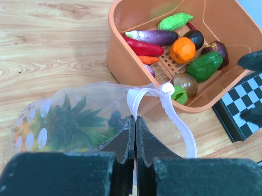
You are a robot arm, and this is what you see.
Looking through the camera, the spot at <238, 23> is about 19.0 inches away.
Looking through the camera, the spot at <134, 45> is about 17.5 inches away.
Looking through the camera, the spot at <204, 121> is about 20.0 inches away.
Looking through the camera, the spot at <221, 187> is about 1.2 inches away.
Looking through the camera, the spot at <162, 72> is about 19.8 inches away.
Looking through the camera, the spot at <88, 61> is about 18.4 inches away.
